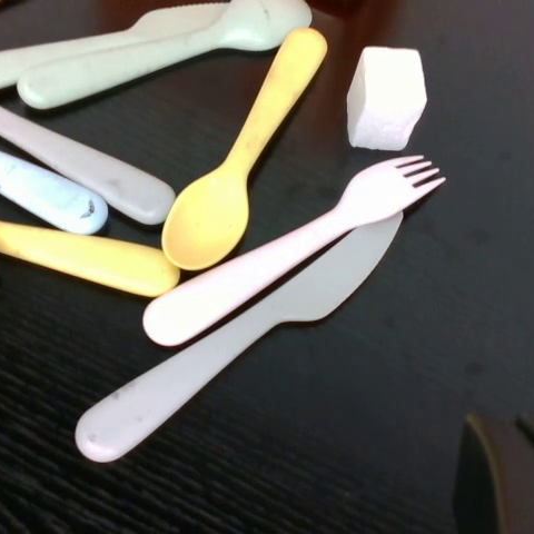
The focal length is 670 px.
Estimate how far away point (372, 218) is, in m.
0.305
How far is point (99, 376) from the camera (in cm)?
26.8
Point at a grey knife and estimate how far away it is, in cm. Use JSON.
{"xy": [125, 417], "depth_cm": 25.5}
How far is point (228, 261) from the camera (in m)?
0.290
